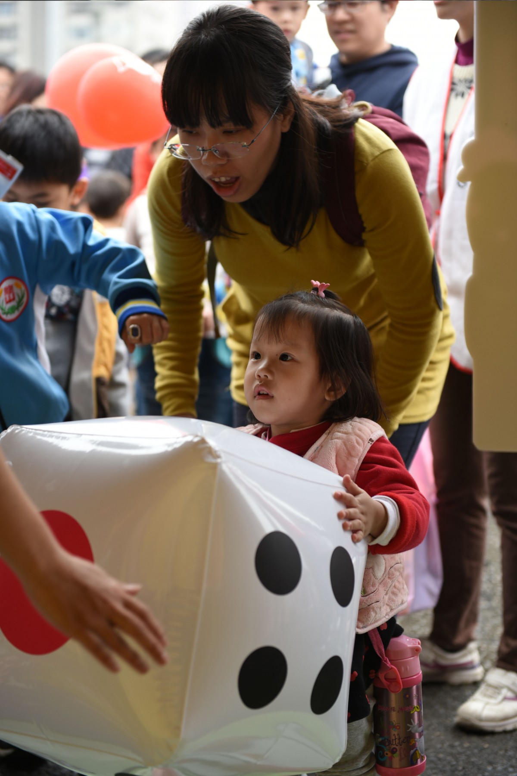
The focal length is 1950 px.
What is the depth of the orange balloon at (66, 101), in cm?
379.9
